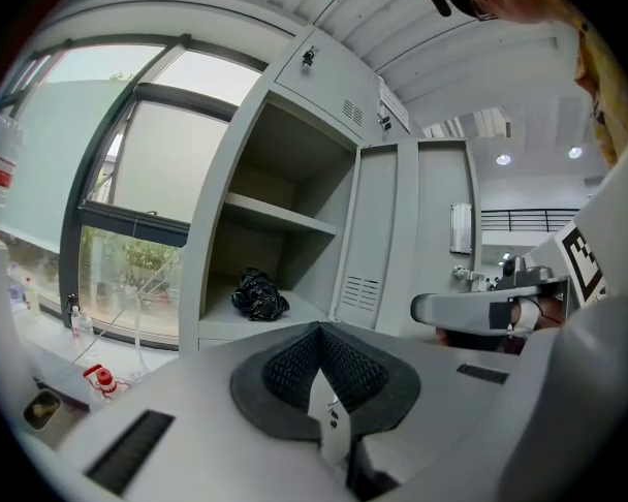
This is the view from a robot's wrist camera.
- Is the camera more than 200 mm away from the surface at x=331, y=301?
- Yes
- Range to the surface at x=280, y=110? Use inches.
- Roughly 10.5 in
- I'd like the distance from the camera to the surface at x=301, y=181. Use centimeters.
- Roughly 64.4 cm
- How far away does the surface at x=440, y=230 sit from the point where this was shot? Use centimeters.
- Roughly 23.8 cm
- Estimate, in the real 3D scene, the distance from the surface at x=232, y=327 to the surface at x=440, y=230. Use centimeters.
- Roughly 39.2 cm
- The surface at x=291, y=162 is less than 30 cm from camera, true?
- No
